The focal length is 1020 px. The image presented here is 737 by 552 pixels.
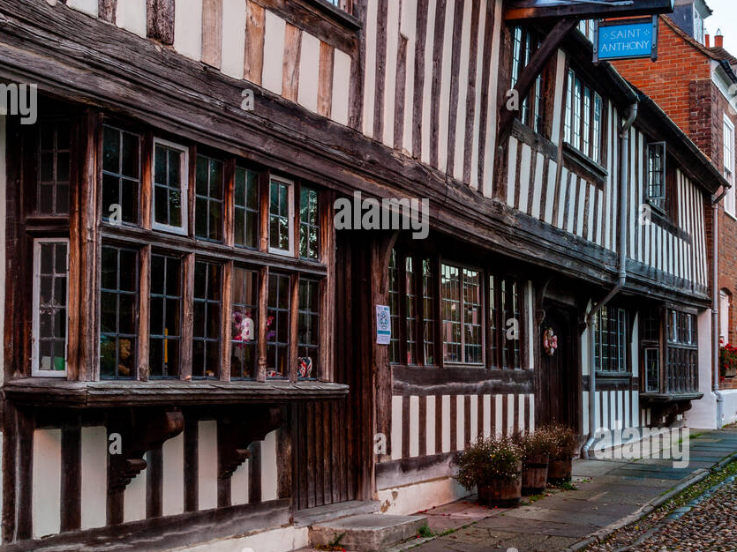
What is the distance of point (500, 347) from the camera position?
11445 mm

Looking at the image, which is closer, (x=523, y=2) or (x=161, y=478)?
(x=161, y=478)

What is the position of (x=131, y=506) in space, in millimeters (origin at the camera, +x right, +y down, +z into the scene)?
(-1320, 1287, 5726)

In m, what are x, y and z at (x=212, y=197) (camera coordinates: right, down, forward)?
(-0.93, -0.47, 6.09)

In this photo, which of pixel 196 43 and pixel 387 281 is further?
pixel 387 281

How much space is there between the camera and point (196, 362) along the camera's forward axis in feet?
19.4

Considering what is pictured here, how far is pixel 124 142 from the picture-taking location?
5422 millimetres

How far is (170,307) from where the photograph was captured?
5.69 meters

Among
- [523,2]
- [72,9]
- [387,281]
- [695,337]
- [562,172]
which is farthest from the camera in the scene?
[695,337]

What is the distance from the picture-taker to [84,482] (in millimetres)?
5381

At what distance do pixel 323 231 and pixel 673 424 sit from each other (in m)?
14.0

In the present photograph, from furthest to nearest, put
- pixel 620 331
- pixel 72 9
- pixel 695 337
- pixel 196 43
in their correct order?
pixel 695 337 > pixel 620 331 > pixel 196 43 > pixel 72 9

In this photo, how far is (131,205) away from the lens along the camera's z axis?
5.43m

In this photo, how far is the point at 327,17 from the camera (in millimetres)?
7341

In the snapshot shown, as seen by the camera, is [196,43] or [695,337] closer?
[196,43]

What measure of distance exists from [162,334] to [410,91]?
3.87 m

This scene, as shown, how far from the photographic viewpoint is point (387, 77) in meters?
8.26

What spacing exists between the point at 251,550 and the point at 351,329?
2.35 m

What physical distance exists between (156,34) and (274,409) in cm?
246

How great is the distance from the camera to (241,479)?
680 cm

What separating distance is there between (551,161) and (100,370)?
7.88 m

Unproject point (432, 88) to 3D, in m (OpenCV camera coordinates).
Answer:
(0.56, -1.67, 9.00)

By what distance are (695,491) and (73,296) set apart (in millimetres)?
8487
